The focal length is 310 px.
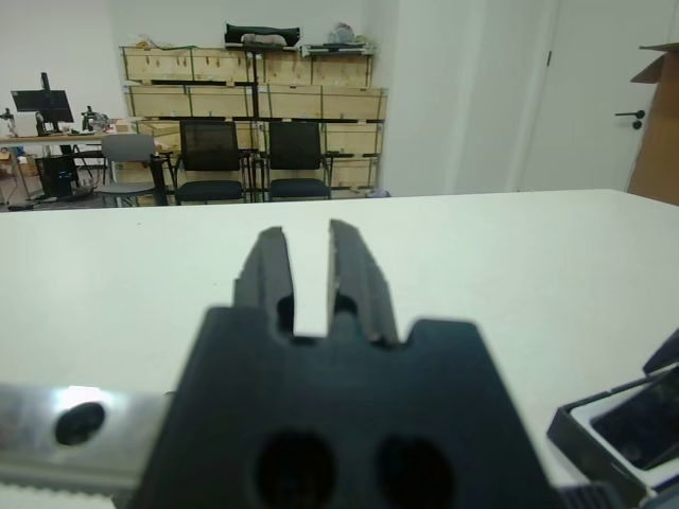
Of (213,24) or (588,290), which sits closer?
(588,290)

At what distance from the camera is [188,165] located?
2.36m

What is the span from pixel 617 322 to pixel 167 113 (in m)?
3.22

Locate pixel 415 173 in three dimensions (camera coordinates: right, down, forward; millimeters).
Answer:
(767, -697, 2619)

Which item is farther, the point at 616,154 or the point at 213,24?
the point at 213,24

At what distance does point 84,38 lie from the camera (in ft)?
9.08

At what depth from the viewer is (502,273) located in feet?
1.18

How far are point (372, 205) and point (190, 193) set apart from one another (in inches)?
73.09

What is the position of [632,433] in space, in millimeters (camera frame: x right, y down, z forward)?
(159, 91, 153)

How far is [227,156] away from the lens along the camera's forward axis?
94.50 inches

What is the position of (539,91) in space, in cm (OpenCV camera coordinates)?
(151.0, -115.5, 216.4)

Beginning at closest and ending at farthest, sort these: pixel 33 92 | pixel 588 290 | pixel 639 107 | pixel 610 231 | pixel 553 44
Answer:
pixel 588 290 < pixel 610 231 < pixel 639 107 < pixel 553 44 < pixel 33 92

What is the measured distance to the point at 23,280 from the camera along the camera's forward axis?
33.6cm

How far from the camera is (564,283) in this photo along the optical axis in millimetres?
339

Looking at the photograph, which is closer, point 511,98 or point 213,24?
point 511,98

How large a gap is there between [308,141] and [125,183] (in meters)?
1.35

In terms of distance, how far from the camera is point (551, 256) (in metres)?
0.41

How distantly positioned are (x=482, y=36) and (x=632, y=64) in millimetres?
949

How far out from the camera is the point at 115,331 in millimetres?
259

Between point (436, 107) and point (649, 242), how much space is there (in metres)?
2.29

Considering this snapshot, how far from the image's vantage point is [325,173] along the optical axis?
262.8 centimetres

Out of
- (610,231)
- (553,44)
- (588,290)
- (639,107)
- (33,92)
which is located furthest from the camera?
(33,92)

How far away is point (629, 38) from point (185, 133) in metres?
2.77
